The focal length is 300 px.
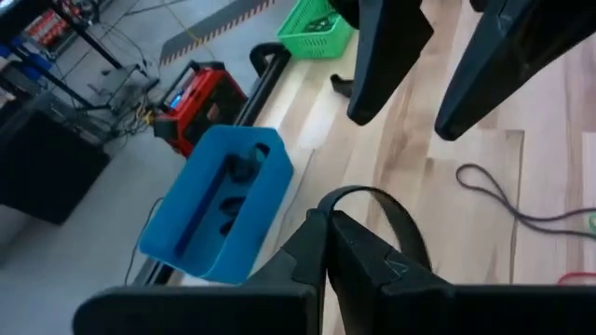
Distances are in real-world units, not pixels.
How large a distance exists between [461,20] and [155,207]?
1.832 m

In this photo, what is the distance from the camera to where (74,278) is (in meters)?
1.769

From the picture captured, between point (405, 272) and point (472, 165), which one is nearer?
point (405, 272)

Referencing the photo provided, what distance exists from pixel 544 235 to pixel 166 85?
2939 mm

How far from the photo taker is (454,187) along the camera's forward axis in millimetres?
302

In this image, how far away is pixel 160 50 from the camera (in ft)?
10.456

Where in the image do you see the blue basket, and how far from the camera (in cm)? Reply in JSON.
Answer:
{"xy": [219, 209], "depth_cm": 41.4}

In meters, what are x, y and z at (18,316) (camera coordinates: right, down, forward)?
(-1.687, 0.875, 1.791)

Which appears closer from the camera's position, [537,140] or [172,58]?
[537,140]

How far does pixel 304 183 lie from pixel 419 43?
246 millimetres

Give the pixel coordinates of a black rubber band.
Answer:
(401, 216)

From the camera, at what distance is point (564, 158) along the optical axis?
275 millimetres

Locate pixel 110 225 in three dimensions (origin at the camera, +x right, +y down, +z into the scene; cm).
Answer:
(-121.3, 35.2, 190.9)

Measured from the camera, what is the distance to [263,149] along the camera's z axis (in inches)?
15.81

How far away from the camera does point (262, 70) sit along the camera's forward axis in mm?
568

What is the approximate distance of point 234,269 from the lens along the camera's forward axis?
1.045 ft

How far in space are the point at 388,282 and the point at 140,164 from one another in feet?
7.847

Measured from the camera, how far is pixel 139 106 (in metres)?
2.670

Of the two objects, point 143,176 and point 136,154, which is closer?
point 143,176
